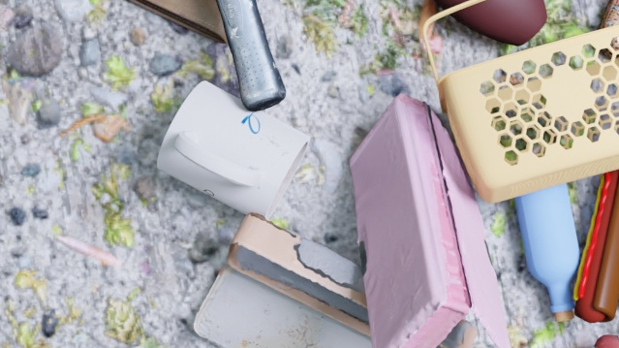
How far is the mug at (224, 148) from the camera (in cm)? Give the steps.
Edges: (172, 119), (289, 182)
Actual size ≈ 10.8 cm
Apparent size = sqrt((289 - 172)^2 + (182 - 119)^2) = 133 px
Focal length ≈ 890 px
Distance from the camera = focal length * actual size / apparent size = 890 * 10.8 / 133 = 72.3 cm
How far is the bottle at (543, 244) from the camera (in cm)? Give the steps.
Edges: (539, 190), (566, 320)
Actual size ≈ 11.8 cm
Apparent size = sqrt((566 - 539)^2 + (320 - 190)^2) = 133 px
Distance from the camera = focal length * actual size / apparent size = 890 * 11.8 / 133 = 79.0 cm
